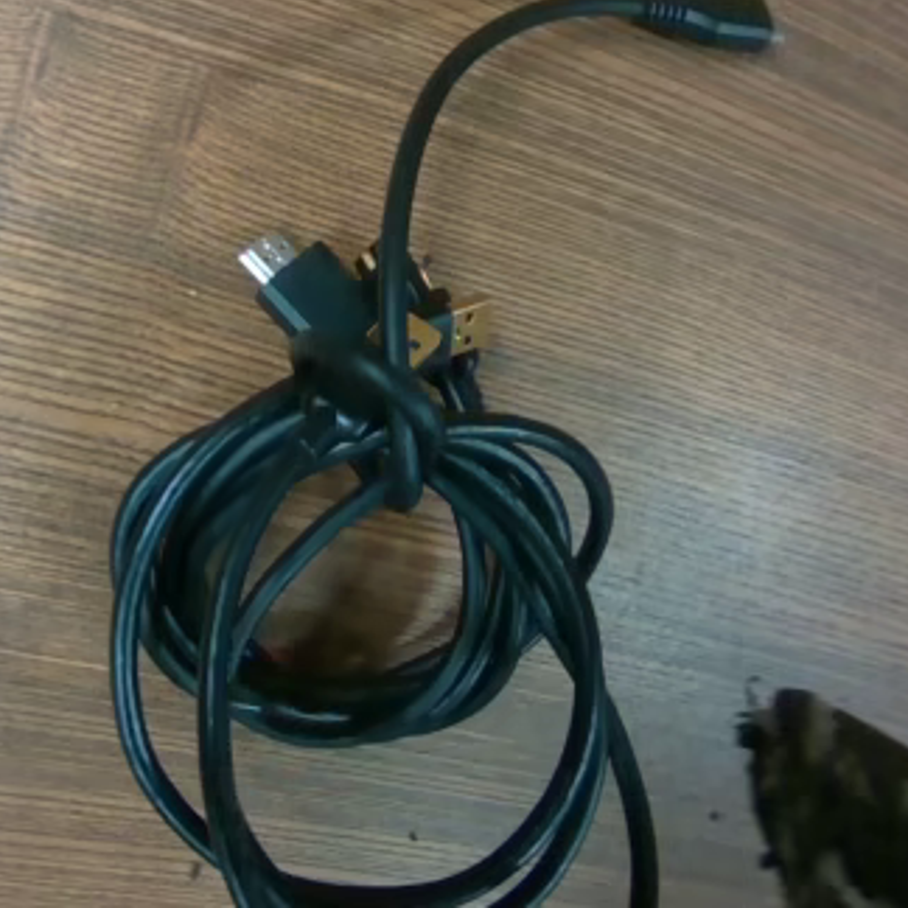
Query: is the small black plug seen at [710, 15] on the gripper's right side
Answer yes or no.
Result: Yes.
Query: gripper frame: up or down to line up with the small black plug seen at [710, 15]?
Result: The gripper should go up.
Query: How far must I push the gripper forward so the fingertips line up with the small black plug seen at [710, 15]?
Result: 18.1cm ahead.
